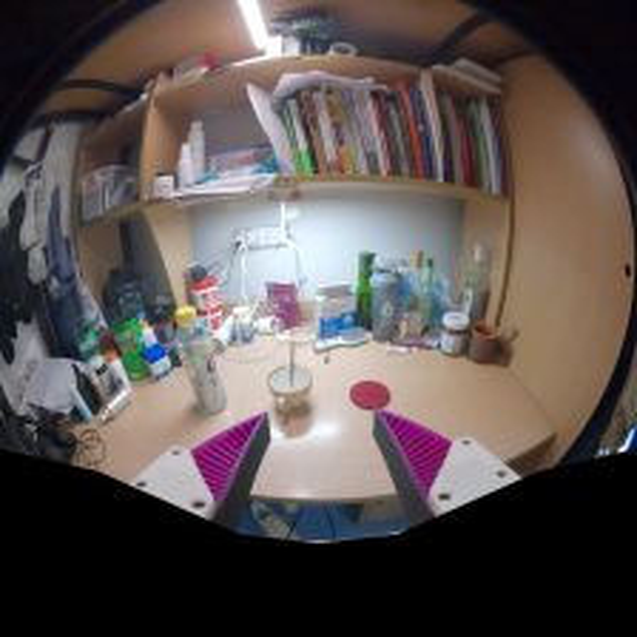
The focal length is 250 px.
Input: For this photo, is the surface at (231, 243) or the wooden desk at (427, 399) closer to the camera?
Output: The wooden desk at (427, 399).
Input: Estimate how far from the lens the red round lid at (371, 396) is.
Output: 523 millimetres.
Input: Can you tell how far the surface at (493, 166) is from the camera?
Output: 439 millimetres.
Input: Guess how far the surface at (260, 328) is from the lens.
Output: 811 millimetres.
